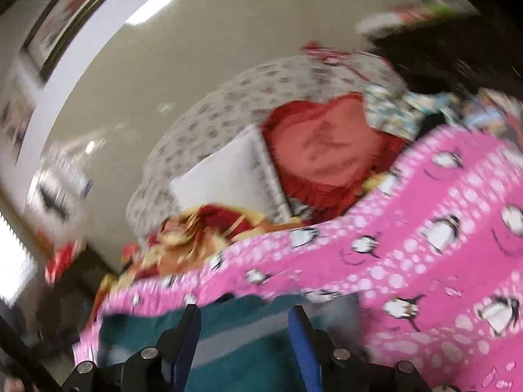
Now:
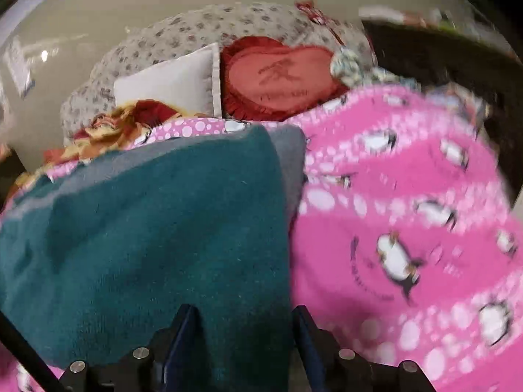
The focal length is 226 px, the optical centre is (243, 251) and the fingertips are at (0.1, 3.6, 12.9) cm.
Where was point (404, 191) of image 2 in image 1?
[472, 299]
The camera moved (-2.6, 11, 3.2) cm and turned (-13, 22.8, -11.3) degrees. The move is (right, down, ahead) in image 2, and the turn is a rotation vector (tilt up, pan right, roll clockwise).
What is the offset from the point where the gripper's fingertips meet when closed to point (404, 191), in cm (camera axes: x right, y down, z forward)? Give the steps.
In image 1: (472, 299)
Lens distortion: too large to triangulate
Depth by eye: about 19.0 cm
Right of the camera: about 17.2 cm
Down from the camera: about -6.4 cm
Offset = (right, down, depth) - fingertips = (17.2, -6.4, 19.0) - (0.1, 3.6, 12.9) = (17.1, -10.0, 6.1) cm
Between the fingers? no
